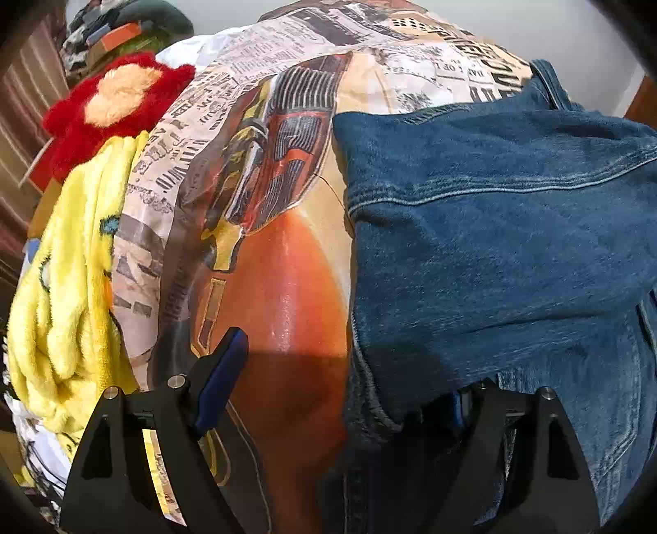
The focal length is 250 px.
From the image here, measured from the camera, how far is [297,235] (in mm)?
141

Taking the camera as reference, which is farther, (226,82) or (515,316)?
(226,82)

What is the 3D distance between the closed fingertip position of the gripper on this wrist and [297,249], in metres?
0.05

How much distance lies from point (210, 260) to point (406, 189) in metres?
0.14

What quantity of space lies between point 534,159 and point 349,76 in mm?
186

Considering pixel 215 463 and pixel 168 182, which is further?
pixel 168 182

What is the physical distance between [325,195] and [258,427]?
0.461 ft

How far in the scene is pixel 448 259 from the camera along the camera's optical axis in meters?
0.11

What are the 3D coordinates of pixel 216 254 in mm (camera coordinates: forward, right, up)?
(170, -81, 8)

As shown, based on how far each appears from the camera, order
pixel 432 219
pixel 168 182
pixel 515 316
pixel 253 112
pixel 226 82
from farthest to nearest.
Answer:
1. pixel 226 82
2. pixel 253 112
3. pixel 168 182
4. pixel 432 219
5. pixel 515 316

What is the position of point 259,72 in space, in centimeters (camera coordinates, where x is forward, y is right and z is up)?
(23.9, -8.7, 24.2)

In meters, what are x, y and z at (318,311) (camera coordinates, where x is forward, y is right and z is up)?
(0.123, -0.005, -0.022)

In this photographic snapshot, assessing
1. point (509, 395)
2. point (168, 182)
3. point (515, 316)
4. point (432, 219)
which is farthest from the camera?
point (168, 182)

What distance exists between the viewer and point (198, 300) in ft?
0.51

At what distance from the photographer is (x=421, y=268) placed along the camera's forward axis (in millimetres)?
107

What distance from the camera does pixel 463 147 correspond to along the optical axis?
144 millimetres

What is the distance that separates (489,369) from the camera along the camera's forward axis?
0.08 meters

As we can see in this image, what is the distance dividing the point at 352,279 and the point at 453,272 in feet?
0.17

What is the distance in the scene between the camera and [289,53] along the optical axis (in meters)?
0.26

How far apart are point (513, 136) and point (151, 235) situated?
0.899 ft

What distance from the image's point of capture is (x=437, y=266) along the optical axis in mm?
106

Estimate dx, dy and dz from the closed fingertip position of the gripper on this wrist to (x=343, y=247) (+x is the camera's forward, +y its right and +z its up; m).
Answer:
(0.012, 0.009, 0.045)

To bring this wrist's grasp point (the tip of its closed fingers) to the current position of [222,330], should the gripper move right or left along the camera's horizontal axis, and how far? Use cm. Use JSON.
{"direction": "left", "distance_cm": 5.9}

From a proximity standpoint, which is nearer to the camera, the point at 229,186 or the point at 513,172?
the point at 513,172

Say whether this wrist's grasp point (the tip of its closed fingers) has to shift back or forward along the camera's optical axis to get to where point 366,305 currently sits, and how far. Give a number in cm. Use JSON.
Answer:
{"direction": "back", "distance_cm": 2.0}

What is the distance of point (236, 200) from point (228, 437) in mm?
155

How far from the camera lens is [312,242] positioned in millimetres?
141
